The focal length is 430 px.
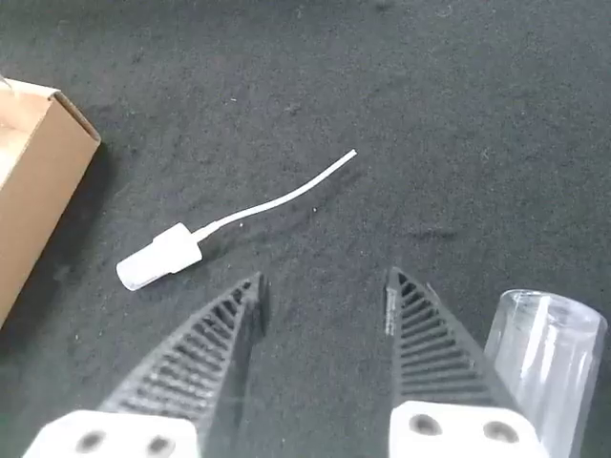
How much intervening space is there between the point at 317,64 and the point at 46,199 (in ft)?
0.661

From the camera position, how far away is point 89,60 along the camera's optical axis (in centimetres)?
33.9

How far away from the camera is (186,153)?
294 mm

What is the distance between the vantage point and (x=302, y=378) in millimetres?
231

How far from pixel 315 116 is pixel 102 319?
18.5cm

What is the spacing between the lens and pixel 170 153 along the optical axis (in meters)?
0.296

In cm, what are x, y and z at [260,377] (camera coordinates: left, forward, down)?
(2.1, 23.3, 8.2)

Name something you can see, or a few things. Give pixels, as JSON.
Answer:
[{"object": "clear uncapped cylinder", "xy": [546, 358]}]

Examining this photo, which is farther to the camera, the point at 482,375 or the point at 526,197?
the point at 526,197

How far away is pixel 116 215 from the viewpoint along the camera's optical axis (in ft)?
0.924

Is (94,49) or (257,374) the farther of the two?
(94,49)

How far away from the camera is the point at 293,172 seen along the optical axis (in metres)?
0.279

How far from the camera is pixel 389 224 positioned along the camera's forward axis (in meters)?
0.257

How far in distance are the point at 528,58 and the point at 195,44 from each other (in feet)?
0.782

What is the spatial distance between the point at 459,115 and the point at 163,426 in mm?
262

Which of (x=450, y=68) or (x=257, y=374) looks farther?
(x=450, y=68)

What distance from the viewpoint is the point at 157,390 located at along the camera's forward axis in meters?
0.090

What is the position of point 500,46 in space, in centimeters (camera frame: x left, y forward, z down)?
(-13.8, 29.8, -12.3)
